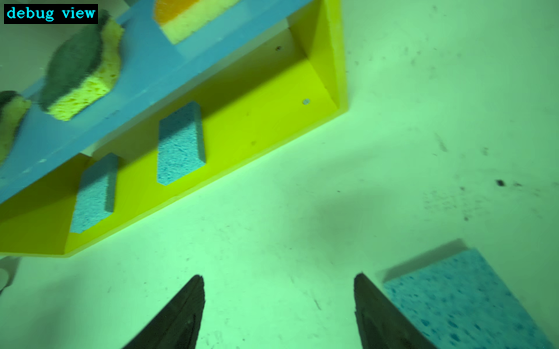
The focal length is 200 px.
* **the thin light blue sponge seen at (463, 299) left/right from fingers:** 14 cm right
